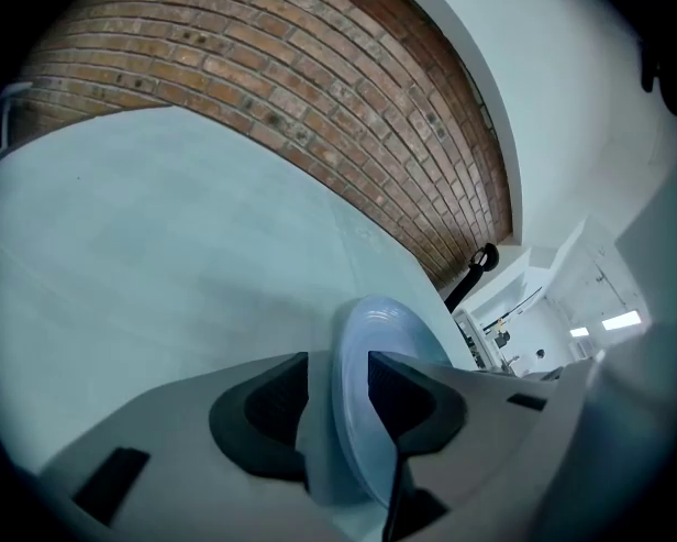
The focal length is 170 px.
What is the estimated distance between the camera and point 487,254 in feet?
2.602

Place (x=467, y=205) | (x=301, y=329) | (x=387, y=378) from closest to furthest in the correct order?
(x=387, y=378)
(x=301, y=329)
(x=467, y=205)

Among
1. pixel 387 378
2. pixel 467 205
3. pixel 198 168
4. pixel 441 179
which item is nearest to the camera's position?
pixel 387 378

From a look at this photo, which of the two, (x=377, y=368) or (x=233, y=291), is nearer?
(x=377, y=368)

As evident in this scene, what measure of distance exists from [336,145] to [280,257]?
471 millimetres

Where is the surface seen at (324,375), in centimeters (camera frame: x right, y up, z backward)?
(-1.2, -8.9, -12.8)

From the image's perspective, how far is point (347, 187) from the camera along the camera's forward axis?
56.1 cm

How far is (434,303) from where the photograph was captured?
52.7cm

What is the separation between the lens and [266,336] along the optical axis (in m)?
0.118

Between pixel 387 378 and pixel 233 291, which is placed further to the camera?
pixel 233 291

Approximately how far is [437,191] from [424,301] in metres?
0.505

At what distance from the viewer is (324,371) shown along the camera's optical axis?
0.430 feet

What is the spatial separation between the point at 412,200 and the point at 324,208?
0.460 meters

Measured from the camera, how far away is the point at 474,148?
0.487 m

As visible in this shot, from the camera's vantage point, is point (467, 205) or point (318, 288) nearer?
point (318, 288)

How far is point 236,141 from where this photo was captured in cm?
30.8

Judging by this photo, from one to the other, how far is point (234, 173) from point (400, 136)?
0.534 metres

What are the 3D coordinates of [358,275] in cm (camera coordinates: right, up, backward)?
(3.5, -0.8, -28.2)

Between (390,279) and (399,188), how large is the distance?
16.92 inches

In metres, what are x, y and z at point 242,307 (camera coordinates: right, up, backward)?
(-0.076, -0.029, -0.119)

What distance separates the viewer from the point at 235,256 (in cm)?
14.3

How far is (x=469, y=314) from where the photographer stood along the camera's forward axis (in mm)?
1122

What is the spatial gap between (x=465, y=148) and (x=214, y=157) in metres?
0.844
